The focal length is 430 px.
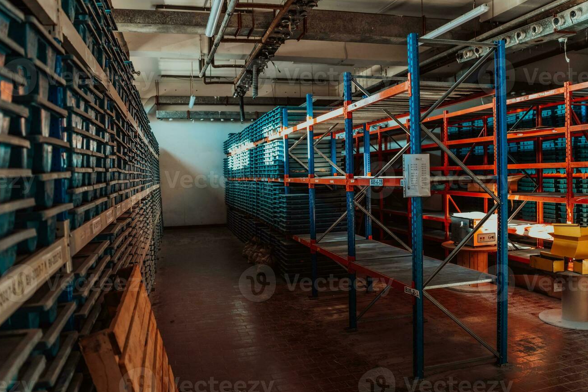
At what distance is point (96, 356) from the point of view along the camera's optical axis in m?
1.77

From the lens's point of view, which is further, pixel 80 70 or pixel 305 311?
pixel 305 311

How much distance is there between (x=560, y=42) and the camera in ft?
28.2

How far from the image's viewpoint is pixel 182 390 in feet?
14.0

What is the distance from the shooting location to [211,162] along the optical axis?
17576 millimetres

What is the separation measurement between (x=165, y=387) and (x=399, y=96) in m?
4.05

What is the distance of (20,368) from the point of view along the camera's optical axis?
1447mm

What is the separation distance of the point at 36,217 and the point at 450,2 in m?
9.39

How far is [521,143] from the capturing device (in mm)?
9524

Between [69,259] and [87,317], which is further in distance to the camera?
[87,317]

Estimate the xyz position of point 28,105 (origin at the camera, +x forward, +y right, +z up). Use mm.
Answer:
(1604, -1004, 342)

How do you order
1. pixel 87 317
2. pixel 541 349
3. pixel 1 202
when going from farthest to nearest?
pixel 541 349 > pixel 87 317 > pixel 1 202

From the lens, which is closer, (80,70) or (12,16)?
(12,16)

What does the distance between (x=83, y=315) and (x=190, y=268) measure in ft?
26.0

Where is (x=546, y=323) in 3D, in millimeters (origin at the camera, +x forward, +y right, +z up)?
(5787, 3388, -1712)

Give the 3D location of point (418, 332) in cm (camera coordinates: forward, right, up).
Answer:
(435, 125, -138)

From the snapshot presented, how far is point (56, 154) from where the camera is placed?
6.10ft

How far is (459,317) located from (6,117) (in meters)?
6.13

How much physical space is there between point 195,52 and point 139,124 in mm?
4839

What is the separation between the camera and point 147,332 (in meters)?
2.74

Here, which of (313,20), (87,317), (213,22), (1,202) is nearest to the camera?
(1,202)

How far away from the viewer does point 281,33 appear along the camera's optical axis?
24.0 ft

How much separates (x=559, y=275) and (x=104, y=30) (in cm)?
599
